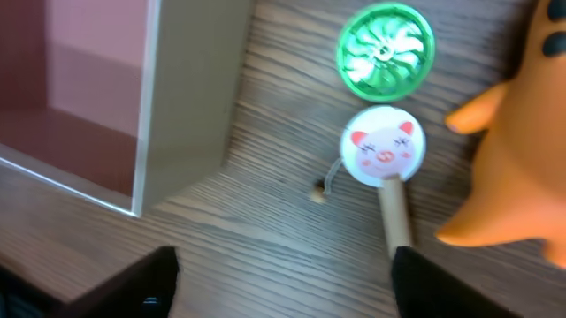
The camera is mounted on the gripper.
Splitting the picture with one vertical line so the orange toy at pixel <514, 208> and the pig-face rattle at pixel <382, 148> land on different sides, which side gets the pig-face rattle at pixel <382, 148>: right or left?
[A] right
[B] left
B
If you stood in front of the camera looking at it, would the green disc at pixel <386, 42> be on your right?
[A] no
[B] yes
A
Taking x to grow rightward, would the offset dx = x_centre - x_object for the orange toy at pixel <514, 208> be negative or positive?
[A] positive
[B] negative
B
